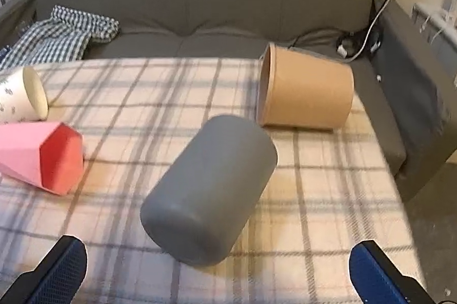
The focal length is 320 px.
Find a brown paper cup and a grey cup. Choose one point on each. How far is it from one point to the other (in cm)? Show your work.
Brown paper cup: pixel (303, 90), depth ~ 29.0 cm
Grey cup: pixel (198, 208), depth ~ 19.5 cm
Difference across the image ~ 13.1 cm
Depth difference = 29.0 - 19.5 = 9.5 cm
Distance = sqrt(difference across the image**2 + depth difference**2) = sqrt(13.1**2 + 9.5**2) = 16.2 cm
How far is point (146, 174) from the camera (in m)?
0.29
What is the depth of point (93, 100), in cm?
38.0
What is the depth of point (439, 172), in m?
0.95
